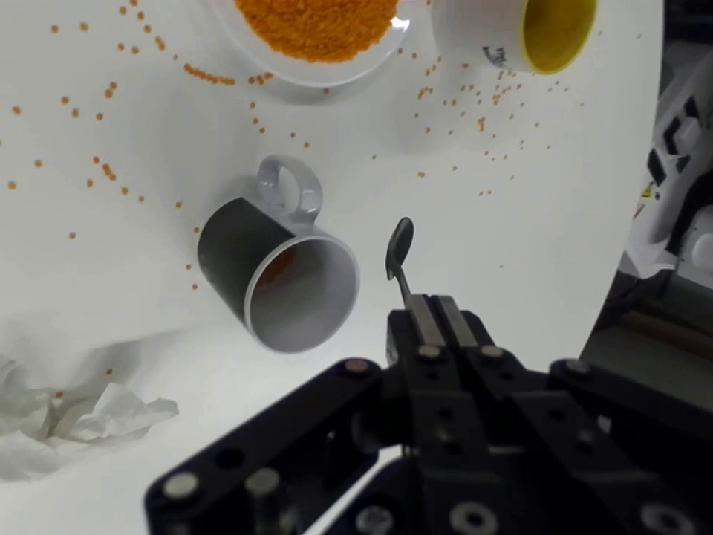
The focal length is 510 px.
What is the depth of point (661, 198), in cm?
167.6
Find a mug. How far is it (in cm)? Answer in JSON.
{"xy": [247, 250], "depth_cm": 33.1}
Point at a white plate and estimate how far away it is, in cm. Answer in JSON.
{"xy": [313, 75], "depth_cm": 37.5}
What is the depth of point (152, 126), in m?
0.34
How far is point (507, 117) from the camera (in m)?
0.52
